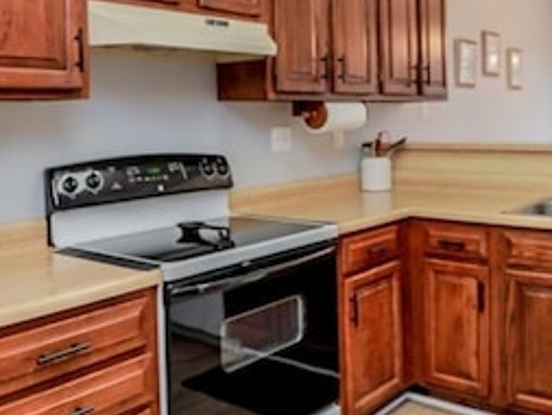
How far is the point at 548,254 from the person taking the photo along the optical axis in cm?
242

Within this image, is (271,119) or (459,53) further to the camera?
(459,53)

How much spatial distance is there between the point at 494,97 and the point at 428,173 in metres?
2.03

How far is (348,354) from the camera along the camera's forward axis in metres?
2.57

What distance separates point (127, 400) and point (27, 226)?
0.69 meters

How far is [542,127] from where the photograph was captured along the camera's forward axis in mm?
6071

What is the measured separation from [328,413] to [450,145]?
162 cm

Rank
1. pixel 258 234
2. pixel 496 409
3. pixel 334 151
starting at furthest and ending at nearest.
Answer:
1. pixel 334 151
2. pixel 496 409
3. pixel 258 234

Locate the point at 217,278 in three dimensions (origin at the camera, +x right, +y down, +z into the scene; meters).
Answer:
(-0.16, 0.20, 2.01)

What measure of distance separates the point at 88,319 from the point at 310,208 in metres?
1.38

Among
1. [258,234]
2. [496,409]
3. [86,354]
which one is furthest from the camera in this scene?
[496,409]

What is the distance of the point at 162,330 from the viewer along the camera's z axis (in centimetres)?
193

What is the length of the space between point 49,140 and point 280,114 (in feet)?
3.65

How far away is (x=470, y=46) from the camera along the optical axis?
482cm

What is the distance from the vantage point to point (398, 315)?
2805 mm

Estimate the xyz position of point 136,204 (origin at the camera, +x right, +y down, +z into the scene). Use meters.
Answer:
(-0.47, -0.02, 2.44)

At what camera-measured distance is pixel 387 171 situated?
3431mm

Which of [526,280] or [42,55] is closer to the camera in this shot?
[42,55]

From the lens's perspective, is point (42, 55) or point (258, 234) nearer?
point (42, 55)

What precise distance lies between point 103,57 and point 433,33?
181cm

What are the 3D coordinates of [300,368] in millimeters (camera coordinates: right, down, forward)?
(97, 529, 2335)

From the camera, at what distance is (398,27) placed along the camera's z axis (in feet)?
10.3

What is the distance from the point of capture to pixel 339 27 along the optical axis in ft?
9.16
